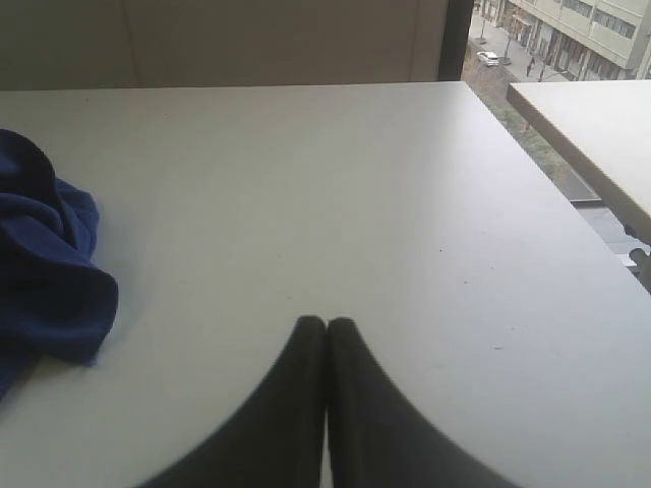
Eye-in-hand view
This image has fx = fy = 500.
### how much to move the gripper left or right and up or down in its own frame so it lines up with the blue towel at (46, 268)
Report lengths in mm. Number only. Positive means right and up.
-173, -67

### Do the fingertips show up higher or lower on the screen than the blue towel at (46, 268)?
lower

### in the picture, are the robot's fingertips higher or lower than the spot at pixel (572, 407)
higher

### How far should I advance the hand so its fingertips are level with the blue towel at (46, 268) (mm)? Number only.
191

